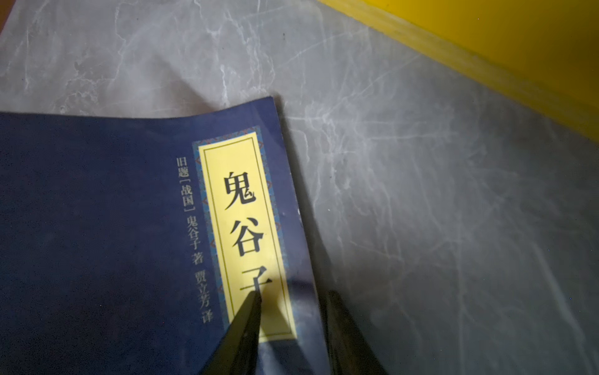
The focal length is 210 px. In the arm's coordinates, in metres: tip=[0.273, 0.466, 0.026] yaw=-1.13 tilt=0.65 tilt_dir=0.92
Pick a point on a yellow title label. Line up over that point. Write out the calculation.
Yellow title label: pixel (246, 238)
Going straight down, the gripper lands at: (290, 302)
Gap right in the image ≈ -0.019 m
Gap up in the image ≈ 0.027 m
Image right, in the arm's axes = (cos(yaw), sin(yaw)) = (cos(-1.13), sin(-1.13)) = (0.427, -0.904)
Image up, in the arm's axes = (-sin(yaw), cos(yaw)) = (0.904, 0.427)
Move = gap right × image right + gap up × image up = -0.019 × (0.427, -0.904) + 0.027 × (0.904, 0.427) = (0.016, 0.029) m
Target = tip + move = (0.273, 0.466) + (0.016, 0.029) = (0.289, 0.495) m
Distance to move = √(0.016² + 0.029²) = 0.033 m
Lined up before moving (within 0.02 m)? 0.033 ≥ 0.02, so no
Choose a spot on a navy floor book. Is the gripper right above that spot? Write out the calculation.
Navy floor book: pixel (152, 222)
Going straight down, the gripper lands at: (290, 302)
Gap right in the image ≈ -0.059 m
Gap up in the image ≈ 0.034 m
Image right, in the arm's axes = (cos(yaw), sin(yaw)) = (cos(-1.13), sin(-1.13)) = (0.427, -0.904)
Image up, in the arm's axes = (-sin(yaw), cos(yaw)) = (0.904, 0.427)
Move = gap right × image right + gap up × image up = -0.059 × (0.427, -0.904) + 0.034 × (0.904, 0.427) = (0.006, 0.068) m
Target = tip + move = (0.273, 0.466) + (0.006, 0.068) = (0.279, 0.534) m
Distance to move = √(0.006² + 0.068²) = 0.068 m
Lined up (within 0.02 m)? 0.068 ≥ 0.02, so no
